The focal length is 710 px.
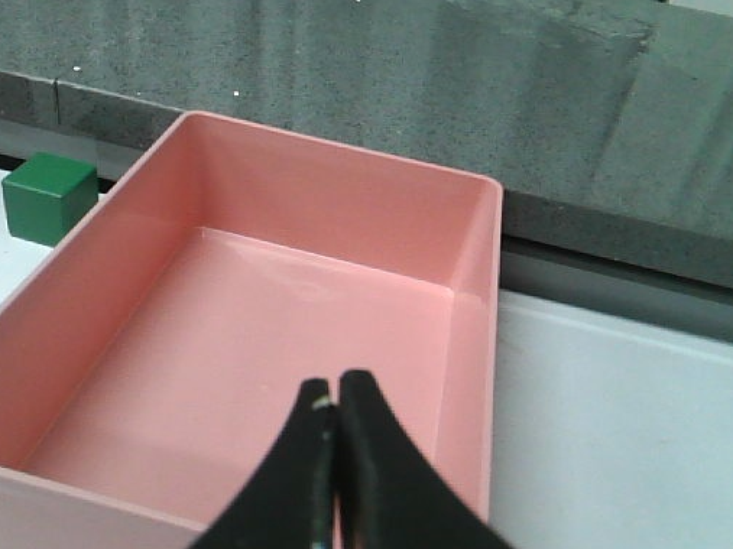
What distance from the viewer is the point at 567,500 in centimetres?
42.8

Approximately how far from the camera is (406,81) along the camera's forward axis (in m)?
0.65

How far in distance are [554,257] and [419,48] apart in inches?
11.47

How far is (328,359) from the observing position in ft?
1.56

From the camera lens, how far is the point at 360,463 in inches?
3.46

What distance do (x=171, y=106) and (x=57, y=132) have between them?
0.353 feet

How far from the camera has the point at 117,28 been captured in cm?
64.5

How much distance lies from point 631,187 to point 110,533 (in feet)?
1.42

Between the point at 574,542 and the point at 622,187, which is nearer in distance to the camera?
the point at 574,542

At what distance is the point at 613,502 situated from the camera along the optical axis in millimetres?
432

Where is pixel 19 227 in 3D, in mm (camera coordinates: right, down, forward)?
(-262, -36, 529)

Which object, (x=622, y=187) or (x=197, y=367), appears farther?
(x=622, y=187)

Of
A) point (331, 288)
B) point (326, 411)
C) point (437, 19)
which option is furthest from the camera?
point (437, 19)

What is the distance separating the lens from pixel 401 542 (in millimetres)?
71

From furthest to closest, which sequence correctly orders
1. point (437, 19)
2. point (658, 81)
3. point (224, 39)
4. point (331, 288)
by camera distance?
point (437, 19) > point (658, 81) > point (224, 39) > point (331, 288)

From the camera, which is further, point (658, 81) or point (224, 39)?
point (658, 81)

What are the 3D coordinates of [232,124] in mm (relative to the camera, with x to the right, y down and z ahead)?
(-99, -110, 512)

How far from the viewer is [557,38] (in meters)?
0.81

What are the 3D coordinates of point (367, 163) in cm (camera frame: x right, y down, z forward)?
(0.1, -8.0, 50.9)

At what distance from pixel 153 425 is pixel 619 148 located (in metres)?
0.43

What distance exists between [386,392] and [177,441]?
13.4cm

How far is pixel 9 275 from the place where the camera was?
50.6cm

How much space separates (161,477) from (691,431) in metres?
0.34
